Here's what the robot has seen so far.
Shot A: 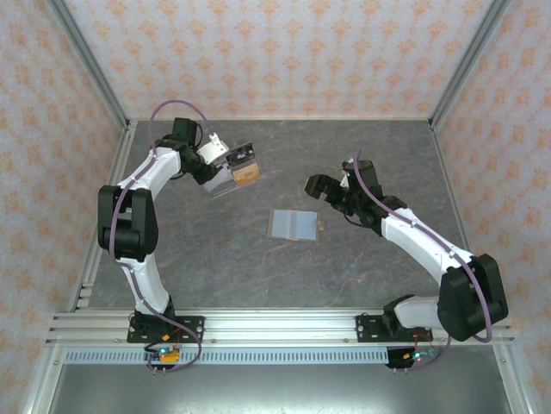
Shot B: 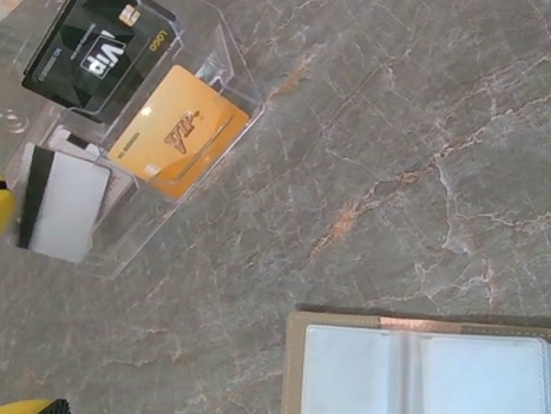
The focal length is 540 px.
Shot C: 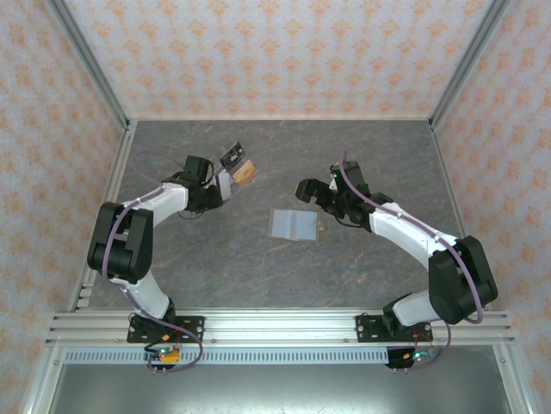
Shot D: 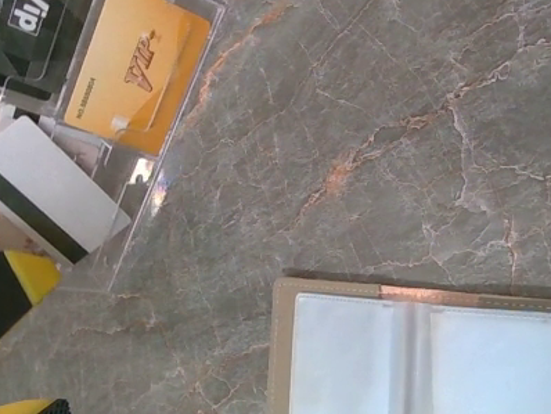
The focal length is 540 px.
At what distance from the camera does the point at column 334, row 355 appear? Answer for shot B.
About 26.9 cm.
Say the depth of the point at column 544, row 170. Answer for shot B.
Its depth is about 21.3 cm.
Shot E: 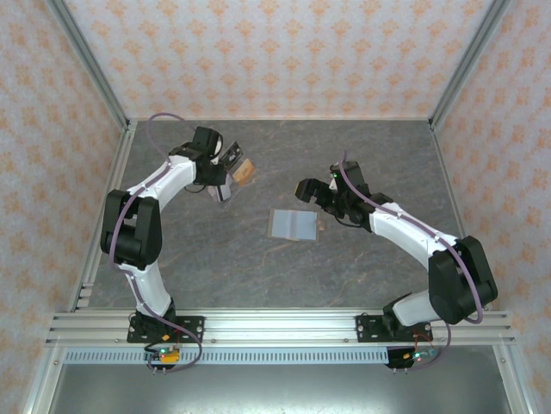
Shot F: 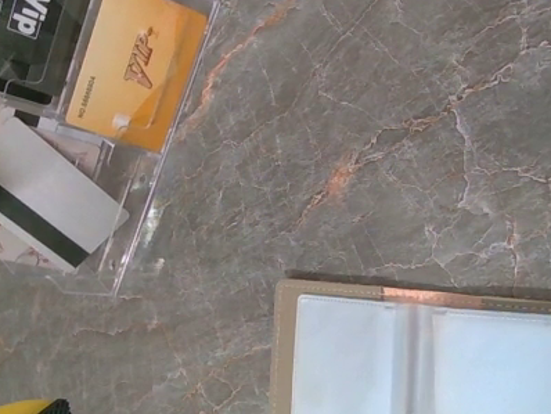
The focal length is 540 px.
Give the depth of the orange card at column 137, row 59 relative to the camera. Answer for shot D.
Roughly 31.0 cm from the viewpoint.
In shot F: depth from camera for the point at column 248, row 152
The camera is 29.0 cm from the point at column 248, row 152.
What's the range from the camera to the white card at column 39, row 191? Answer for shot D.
Looks like 33.5 cm.
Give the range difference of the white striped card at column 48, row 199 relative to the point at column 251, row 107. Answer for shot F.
It's 4.8 cm deeper.
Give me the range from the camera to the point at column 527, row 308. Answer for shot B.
The point at column 527, row 308 sits about 20.9 cm away.
